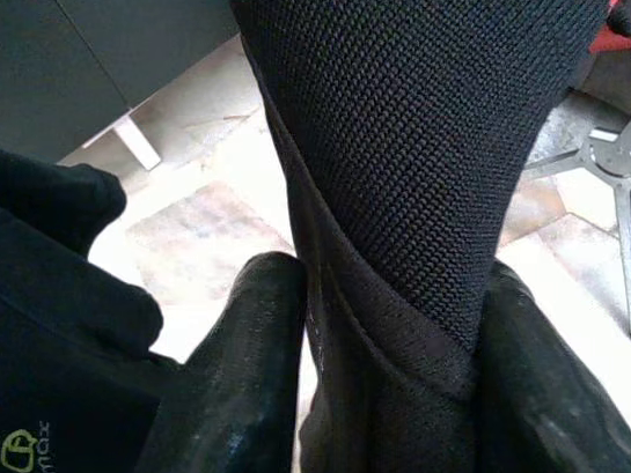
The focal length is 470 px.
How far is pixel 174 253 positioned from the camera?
34.42 inches

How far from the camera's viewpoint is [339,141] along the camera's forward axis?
61 mm

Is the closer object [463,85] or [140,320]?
[463,85]

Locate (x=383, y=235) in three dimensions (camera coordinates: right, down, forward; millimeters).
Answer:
(9, 0, 60)

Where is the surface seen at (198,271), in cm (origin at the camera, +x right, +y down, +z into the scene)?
(-21.0, 6.3, 85.3)

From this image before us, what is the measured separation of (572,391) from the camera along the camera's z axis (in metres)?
0.055

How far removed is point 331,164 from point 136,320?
1.016 ft

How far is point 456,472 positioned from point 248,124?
0.965m

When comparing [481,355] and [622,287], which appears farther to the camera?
[622,287]

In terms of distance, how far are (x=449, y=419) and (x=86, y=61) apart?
2.505ft

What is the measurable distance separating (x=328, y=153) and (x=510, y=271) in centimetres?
4.1

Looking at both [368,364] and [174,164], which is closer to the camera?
[368,364]

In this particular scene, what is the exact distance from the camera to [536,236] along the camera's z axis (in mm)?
797

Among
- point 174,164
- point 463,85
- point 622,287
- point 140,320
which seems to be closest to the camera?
point 463,85

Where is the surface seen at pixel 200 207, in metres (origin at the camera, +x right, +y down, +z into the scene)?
(-0.219, -0.056, 0.909)

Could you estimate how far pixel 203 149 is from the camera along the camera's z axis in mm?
967

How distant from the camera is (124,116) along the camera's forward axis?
0.856 meters

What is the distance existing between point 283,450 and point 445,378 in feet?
0.075

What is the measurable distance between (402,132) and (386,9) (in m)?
0.015

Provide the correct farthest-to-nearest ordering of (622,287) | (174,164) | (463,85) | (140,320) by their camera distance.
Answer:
(174,164) → (622,287) → (140,320) → (463,85)

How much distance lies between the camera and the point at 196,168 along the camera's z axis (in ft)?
3.115

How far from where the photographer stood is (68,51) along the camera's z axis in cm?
65.8

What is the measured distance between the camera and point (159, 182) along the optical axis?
0.948 metres
